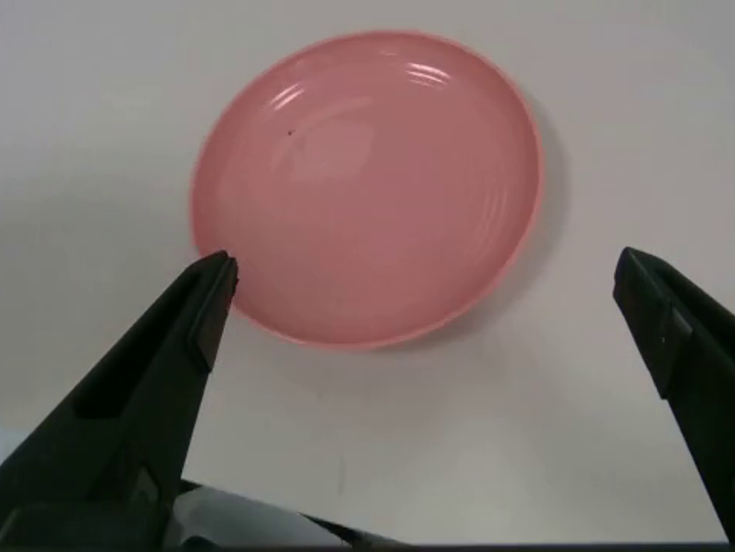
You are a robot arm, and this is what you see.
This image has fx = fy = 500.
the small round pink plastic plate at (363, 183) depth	25 centimeters.
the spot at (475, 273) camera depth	21 centimeters.
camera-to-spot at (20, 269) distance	28 centimeters.
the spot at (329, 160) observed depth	26 centimeters.
